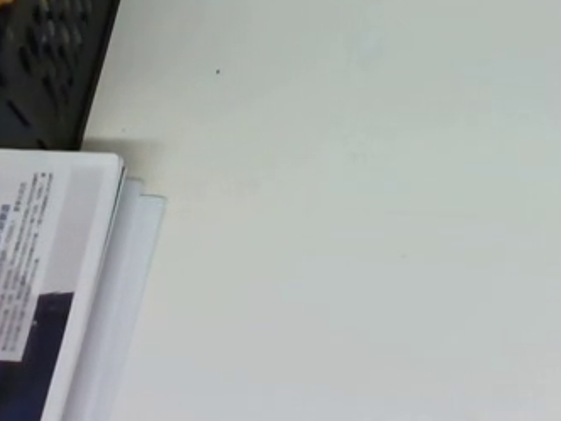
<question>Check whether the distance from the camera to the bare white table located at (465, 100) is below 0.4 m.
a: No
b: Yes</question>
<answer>a: No</answer>
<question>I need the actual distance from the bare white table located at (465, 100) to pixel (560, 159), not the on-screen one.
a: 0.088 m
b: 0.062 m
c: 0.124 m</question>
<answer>b: 0.062 m</answer>
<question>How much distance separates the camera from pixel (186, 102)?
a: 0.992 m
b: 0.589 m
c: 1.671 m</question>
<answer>b: 0.589 m</answer>
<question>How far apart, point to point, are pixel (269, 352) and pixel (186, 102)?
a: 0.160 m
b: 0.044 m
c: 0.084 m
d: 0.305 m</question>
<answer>a: 0.160 m</answer>
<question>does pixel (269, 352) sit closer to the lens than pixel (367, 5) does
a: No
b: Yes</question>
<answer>b: Yes</answer>
